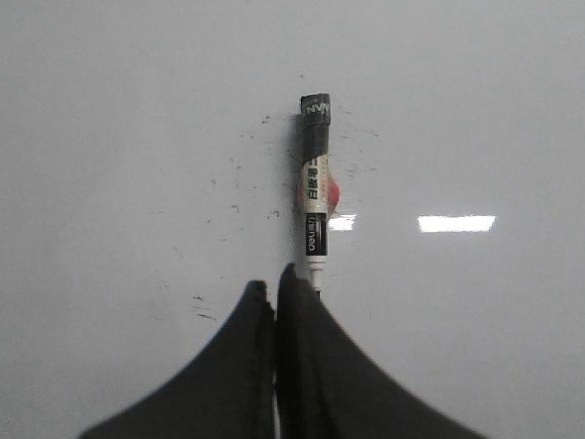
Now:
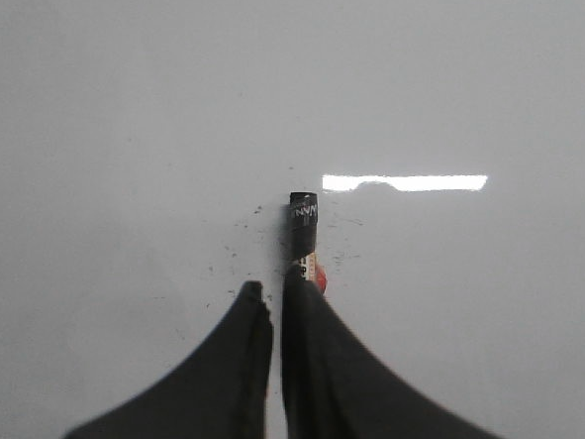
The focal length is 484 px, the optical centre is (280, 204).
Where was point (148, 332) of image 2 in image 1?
[144, 250]
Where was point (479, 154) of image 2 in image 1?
[503, 60]
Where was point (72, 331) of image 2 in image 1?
[61, 248]
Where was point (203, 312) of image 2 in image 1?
[204, 229]
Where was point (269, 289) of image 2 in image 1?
[277, 206]
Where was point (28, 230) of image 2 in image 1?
[19, 139]
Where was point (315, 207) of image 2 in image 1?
[327, 106]
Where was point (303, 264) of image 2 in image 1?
[314, 165]
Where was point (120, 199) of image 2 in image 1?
[118, 107]
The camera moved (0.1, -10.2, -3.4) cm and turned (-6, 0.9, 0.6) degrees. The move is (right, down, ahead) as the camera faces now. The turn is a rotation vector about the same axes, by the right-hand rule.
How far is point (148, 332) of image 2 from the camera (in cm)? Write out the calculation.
In image 1: (144, 250)
Lens distortion: small
With the camera's turn undone = (144, 250) rotated by (6, -0.9, -0.6) degrees = (137, 201)
Parallax in y = 201 - 332 = -131 px
Pixels from centre = 201 - 204 = -3 px
Depth = (focal length · move down - pixels from centre · move ahead) / parallax = (484 · (-10.2) - (-3) · (-3.4)) / (-131) = (-4936.8 - 10.2) / (-131) = -4947 / (-131) = 37.8 cm
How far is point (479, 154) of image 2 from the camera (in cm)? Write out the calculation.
In image 1: (503, 60)
Lens distortion: small
With the camera's turn undone = (503, 60) rotated by (6, -0.9, -0.6) degrees = (500, 2)
Parallax in y = 2 - 154 = -152 px
Pixels from centre = 2 - 204 = -202 px
Depth = (focal length · move down - pixels from centre · move ahead) / parallax = (484 · (-10.2) - (-202) · (-3.4)) / (-152) = (-4936.8 - 686.8) / (-152) = -5623.6 / (-152) = 37.0 cm
